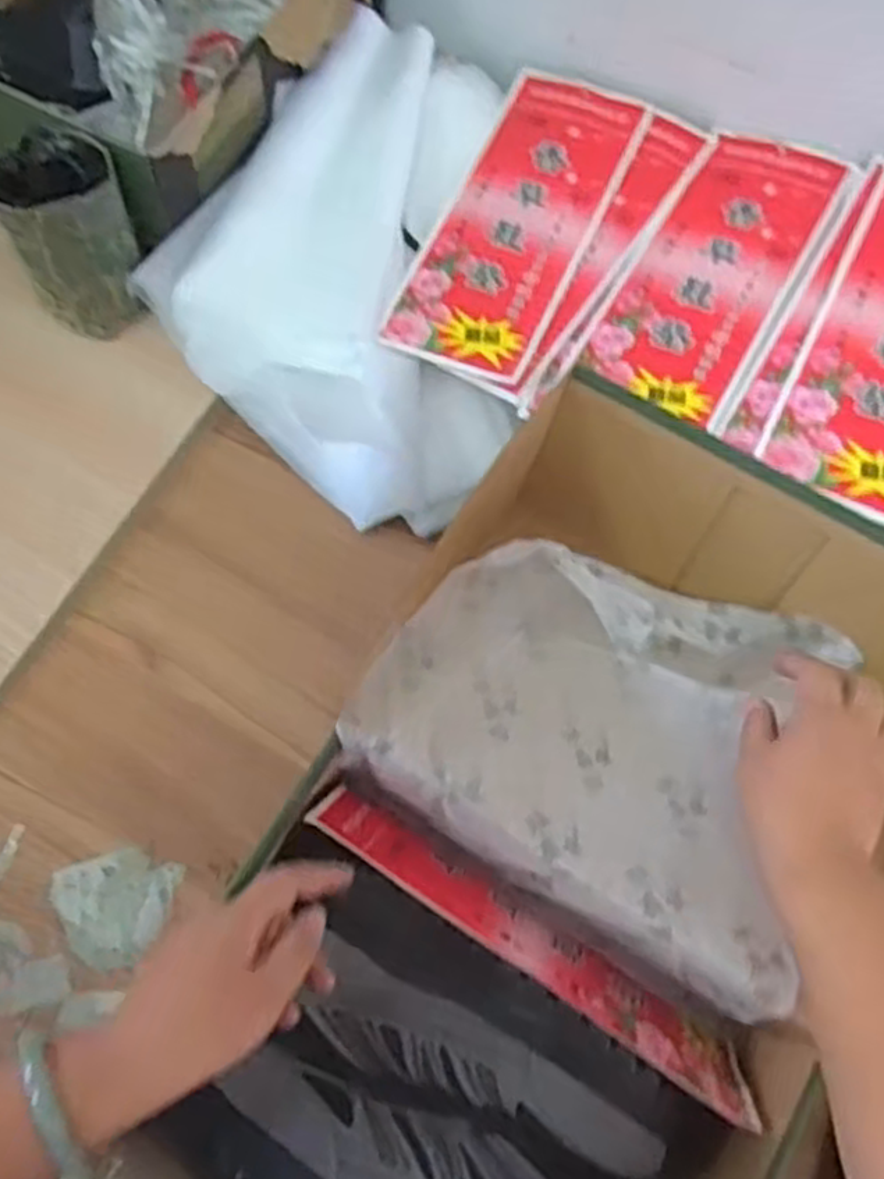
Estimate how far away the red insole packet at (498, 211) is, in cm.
77.1
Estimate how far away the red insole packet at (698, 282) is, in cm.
72.9
